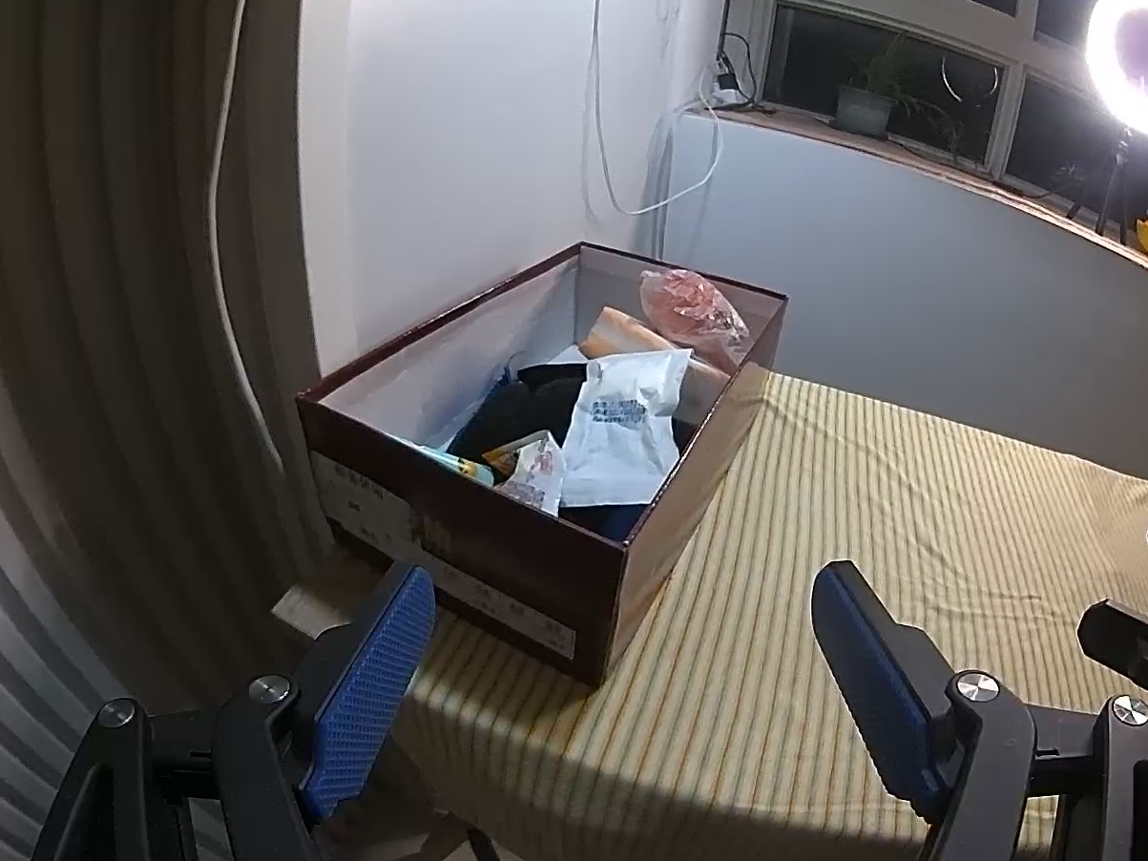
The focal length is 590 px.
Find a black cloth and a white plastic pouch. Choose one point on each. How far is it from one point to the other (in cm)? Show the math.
Black cloth: at (521, 408), depth: about 37.6 cm
White plastic pouch: at (626, 417), depth: about 34.6 cm
Gap in the image plane: about 6.8 cm
Depth gap = 37.6 - 34.6 = 3.0 cm
Distance = sqrt(gap in the image plane^2 + depth gap^2) = sqrt(6.8^2 + 3.0^2) = 7.4 cm
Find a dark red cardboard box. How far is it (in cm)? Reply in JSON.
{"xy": [483, 532], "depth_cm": 23.7}
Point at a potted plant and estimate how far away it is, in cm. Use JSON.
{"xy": [869, 102], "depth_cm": 116.2}
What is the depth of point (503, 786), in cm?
23.7
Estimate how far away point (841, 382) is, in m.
0.881
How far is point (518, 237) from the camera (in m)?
0.479
